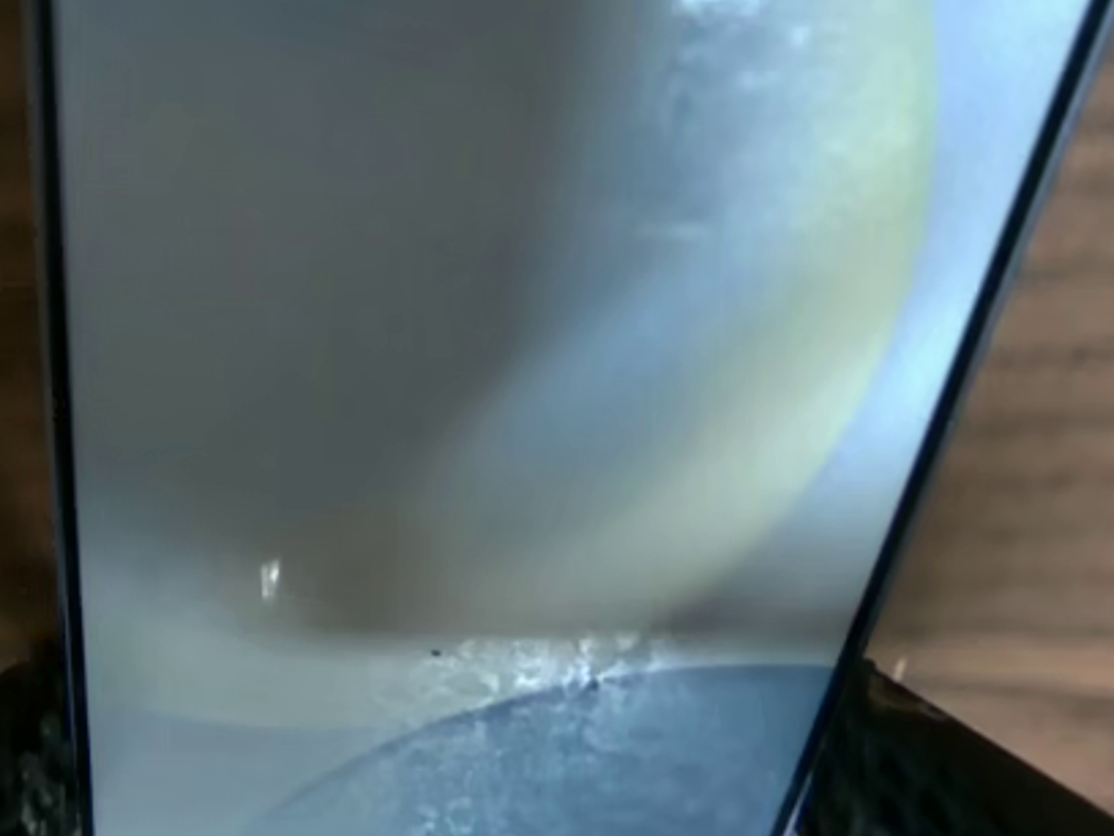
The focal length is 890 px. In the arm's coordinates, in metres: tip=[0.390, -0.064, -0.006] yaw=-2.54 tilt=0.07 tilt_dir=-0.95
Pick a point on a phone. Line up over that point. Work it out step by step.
Phone: at (547, 178)
Spot straight below the gripper: (447, 704)
Gap right in the picture ≈ 0.007 m
Gap up in the picture ≈ 0.057 m
Picture right, in the arm's axes = (cos(yaw), sin(yaw)) = (cos(-2.54), sin(-2.54)) = (-0.824, -0.566)
Picture up, in the arm's axes = (-sin(yaw), cos(yaw)) = (0.566, -0.824)
Move = gap right × picture right + gap up × picture up = 0.007 × (-0.824, -0.566) + 0.057 × (0.566, -0.824) = (0.026, -0.051) m
Goal = tip + move = (0.390, -0.064) + (0.026, -0.051) = (0.416, -0.115) m
Length of the move = √(0.026² + (-0.051)²) = 0.057 m
Lined up before the move (within 0.02 m)? 0.057 ≥ 0.02, so no
